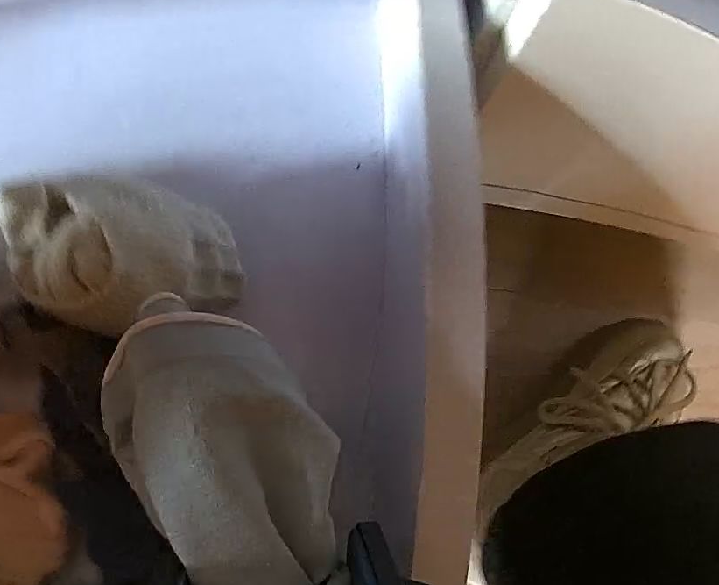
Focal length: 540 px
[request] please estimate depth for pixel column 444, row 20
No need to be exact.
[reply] 15cm
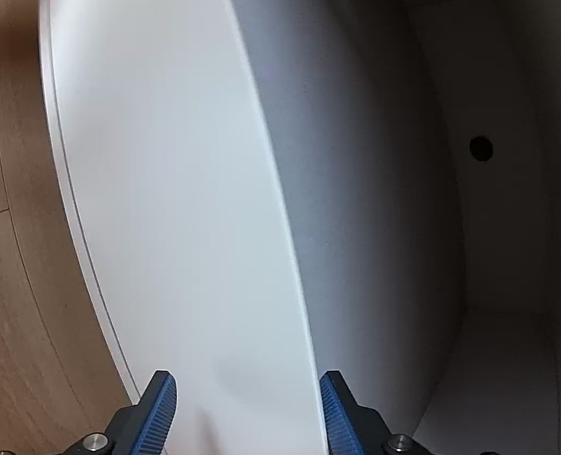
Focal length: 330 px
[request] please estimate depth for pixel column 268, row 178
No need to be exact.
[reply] 9cm
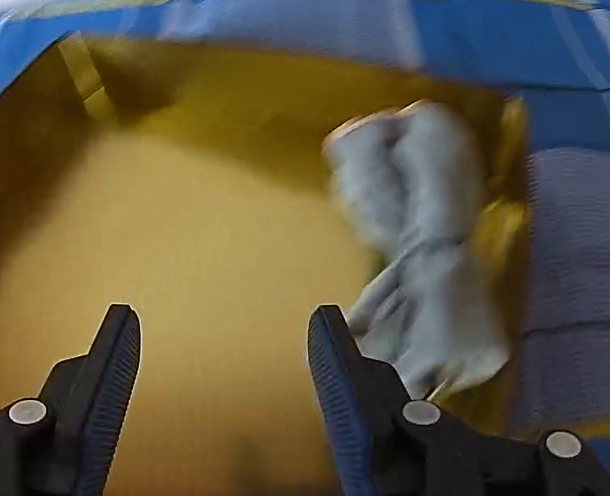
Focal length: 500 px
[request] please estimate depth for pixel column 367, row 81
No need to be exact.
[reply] 24cm
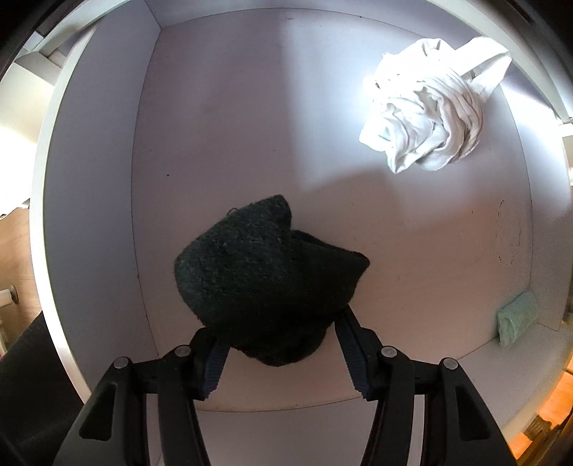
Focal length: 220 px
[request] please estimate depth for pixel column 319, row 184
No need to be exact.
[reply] 12cm
